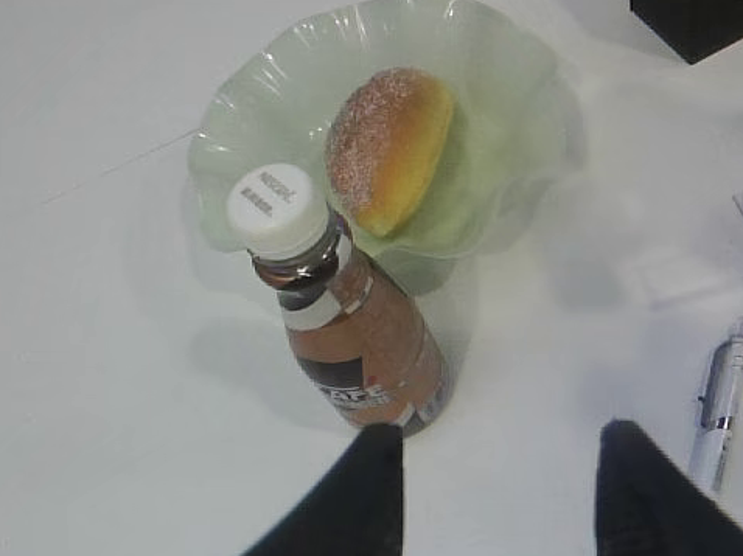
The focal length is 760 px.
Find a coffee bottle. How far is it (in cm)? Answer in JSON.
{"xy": [364, 344], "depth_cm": 31.1}
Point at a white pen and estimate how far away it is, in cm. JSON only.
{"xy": [726, 378], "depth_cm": 35.9}
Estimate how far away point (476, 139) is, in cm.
47.8
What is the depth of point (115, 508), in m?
0.393
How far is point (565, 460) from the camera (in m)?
0.362
